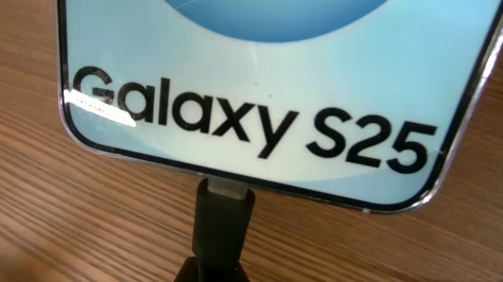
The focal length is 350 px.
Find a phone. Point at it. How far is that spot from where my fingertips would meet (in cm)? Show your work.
Where the fingertips would meet: pixel (212, 274), depth ≈ 9.5 cm
Phone: pixel (281, 74), depth ≈ 5.7 cm
Forward = object depth − fingertip depth = 5.7 − 9.5 = -3.8 cm
Right of the fingertips ≈ 1.2 cm
Down from the fingertips ≈ -4.7 cm
Straight-line distance = √(forward² + right² + down²) = √((-3.8)² + 1.2² + (-4.7)²) = 6.2 cm
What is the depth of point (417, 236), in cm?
22.1
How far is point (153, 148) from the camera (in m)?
0.067
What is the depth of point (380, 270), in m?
0.229
